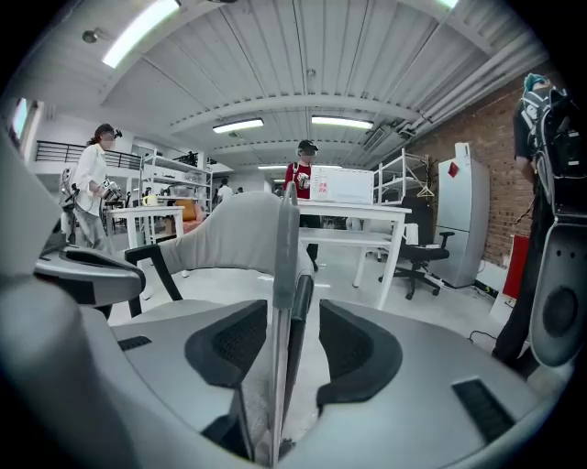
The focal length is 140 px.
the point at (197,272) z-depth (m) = 1.44
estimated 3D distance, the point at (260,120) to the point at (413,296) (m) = 3.68
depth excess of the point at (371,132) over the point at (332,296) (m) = 1.74
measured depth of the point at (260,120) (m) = 2.33
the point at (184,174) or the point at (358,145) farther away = point at (358,145)
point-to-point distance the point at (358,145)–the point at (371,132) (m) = 0.77
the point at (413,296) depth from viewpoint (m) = 1.04
